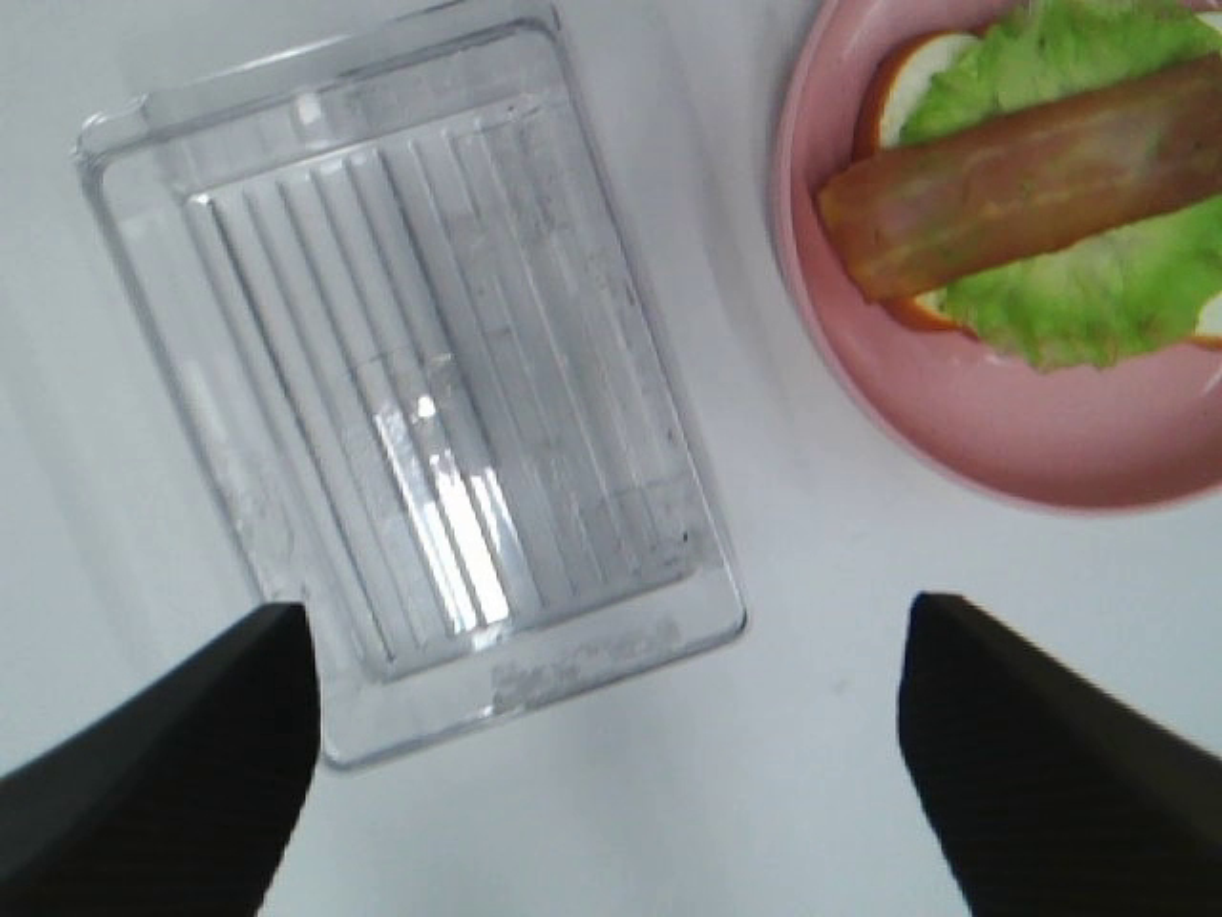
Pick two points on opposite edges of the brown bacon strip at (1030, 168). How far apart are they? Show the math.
Real size ≈ 4.3 cm
Edges: (1014, 112), (1054, 250)
Size in the image = √((1054 - 1014)² + (250 - 112)²) = 144 px
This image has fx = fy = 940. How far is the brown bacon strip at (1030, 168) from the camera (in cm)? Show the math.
Depth = focal length × real size / size in the image = 940 × 4.3 / 144 = 28.1 cm
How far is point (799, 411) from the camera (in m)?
0.322
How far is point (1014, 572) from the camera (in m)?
0.333
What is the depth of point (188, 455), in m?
0.307
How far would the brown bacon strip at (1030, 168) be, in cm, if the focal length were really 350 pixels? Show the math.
Depth = focal length × real size / size in the image = 350 × 4.3 / 144 = 10.5 cm
